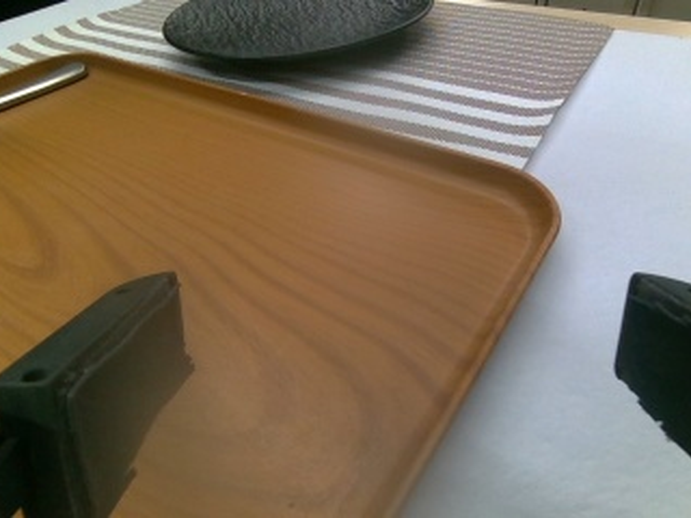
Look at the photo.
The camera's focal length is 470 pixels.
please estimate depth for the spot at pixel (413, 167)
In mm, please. Roughly 223 millimeters
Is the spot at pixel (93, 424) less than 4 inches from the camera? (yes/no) Yes
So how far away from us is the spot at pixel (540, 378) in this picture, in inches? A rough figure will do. Roughly 6 inches
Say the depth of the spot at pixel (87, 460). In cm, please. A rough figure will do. Roughly 6 centimeters
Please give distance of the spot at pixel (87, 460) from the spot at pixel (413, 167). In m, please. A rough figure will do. Roughly 0.19 meters
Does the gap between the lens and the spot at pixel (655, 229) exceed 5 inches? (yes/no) Yes
